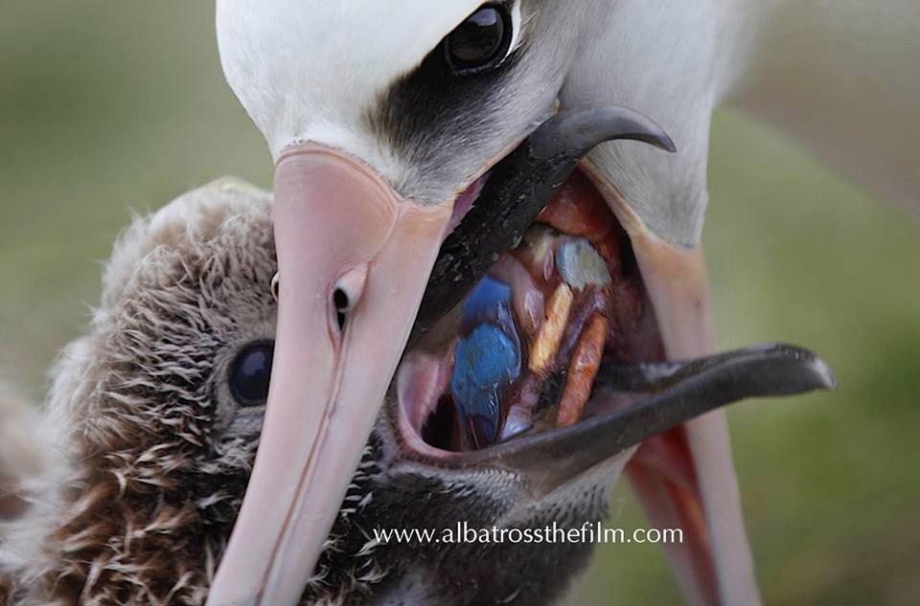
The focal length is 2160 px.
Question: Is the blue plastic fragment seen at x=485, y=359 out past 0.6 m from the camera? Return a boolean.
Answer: False

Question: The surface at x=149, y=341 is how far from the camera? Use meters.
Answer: 0.418 m

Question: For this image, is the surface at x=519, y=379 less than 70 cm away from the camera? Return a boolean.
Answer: True

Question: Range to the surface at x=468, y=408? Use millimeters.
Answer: 408 mm

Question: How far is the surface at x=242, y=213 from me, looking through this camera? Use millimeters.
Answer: 426 mm

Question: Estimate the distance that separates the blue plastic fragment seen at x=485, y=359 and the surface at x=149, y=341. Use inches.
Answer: 2.6 in

